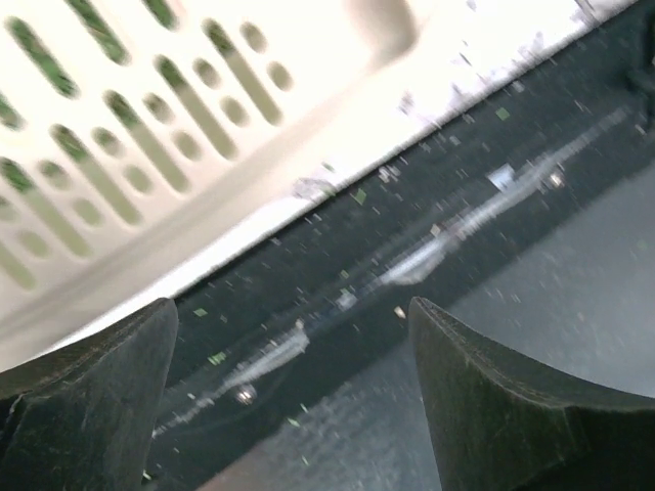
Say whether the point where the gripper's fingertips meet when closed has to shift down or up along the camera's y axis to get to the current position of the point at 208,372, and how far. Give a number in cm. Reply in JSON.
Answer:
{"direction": "down", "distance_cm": 5.1}

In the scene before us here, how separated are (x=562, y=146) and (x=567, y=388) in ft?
0.845

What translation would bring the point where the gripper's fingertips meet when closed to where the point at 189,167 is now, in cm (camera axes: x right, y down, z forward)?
(-4.8, -5.5, 4.3)

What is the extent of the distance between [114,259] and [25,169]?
5.0 cm

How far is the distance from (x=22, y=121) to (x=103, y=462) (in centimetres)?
12.8

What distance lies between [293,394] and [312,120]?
17.1cm

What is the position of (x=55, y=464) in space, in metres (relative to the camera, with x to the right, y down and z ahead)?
(-0.048, 0.039, 0.075)

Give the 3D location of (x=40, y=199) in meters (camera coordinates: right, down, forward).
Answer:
(-0.114, -0.018, 0.170)

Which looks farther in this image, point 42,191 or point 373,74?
point 373,74

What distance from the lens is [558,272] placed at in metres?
0.352

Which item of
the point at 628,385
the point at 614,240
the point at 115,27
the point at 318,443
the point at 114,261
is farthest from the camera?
the point at 628,385

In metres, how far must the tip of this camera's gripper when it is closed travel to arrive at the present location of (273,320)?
0.106

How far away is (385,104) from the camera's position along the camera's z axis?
221 millimetres

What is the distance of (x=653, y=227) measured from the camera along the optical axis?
1.265 ft

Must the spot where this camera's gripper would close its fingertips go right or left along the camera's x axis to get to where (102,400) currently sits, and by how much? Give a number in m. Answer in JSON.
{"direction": "left", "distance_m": 0.036}

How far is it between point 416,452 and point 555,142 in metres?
0.274

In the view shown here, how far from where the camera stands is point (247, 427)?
0.906ft

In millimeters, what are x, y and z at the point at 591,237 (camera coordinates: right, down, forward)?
(205, -6, 350)

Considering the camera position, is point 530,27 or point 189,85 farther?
point 530,27

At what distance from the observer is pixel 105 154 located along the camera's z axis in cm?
17.4

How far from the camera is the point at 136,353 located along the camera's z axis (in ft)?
0.365

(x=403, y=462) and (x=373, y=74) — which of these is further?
(x=403, y=462)

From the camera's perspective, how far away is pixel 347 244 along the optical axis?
249 mm

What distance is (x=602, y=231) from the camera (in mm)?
353

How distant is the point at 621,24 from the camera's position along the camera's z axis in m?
0.266

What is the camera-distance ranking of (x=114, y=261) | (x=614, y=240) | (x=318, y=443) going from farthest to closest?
1. (x=614, y=240)
2. (x=318, y=443)
3. (x=114, y=261)

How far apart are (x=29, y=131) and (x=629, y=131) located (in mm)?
356
